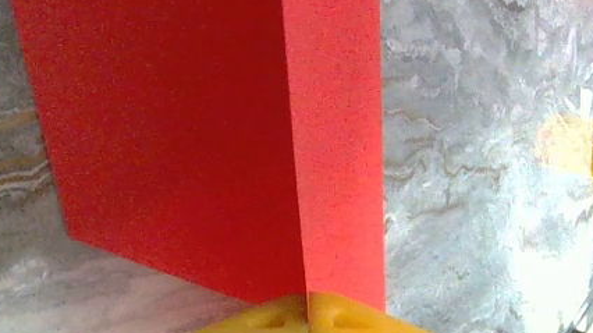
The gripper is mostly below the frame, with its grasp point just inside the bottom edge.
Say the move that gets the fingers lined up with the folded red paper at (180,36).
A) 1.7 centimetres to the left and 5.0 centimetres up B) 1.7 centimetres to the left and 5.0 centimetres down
A

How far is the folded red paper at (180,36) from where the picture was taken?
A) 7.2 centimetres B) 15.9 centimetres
A

